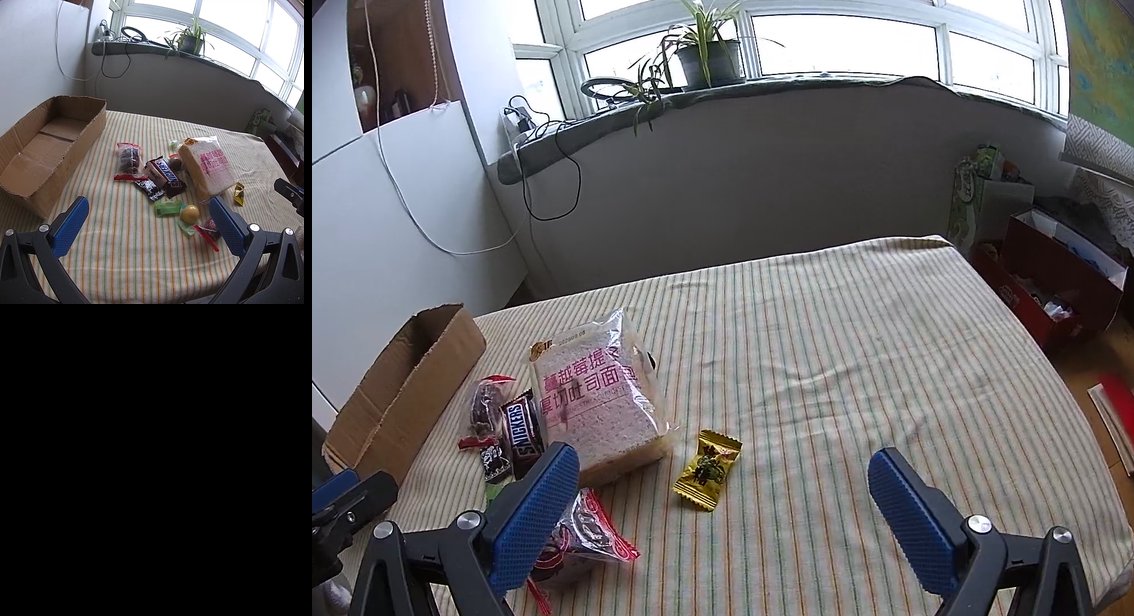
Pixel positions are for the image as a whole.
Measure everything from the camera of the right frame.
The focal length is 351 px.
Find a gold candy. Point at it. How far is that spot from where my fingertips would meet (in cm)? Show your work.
Where the fingertips would meet: pixel (724, 445), depth ≈ 12.9 cm
Gold candy: pixel (709, 469), depth ≈ 20.3 cm
Forward = object depth − fingertip depth = 20.3 − 12.9 = 7.4 cm
Right of the fingertips ≈ -0.8 cm
Down from the fingertips ≈ 3.7 cm
Straight-line distance = √(forward² + right² + down²) = √(7.4² + (-0.8)² + 3.7²) = 8.3 cm
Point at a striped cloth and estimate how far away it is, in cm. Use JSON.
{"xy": [833, 359], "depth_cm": 26.3}
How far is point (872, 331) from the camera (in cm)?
27.4
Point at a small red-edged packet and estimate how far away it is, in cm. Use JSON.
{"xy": [583, 537], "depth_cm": 16.2}
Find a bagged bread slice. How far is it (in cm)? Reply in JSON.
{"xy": [600, 409], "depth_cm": 20.7}
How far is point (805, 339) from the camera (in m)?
0.285
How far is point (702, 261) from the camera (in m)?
0.795
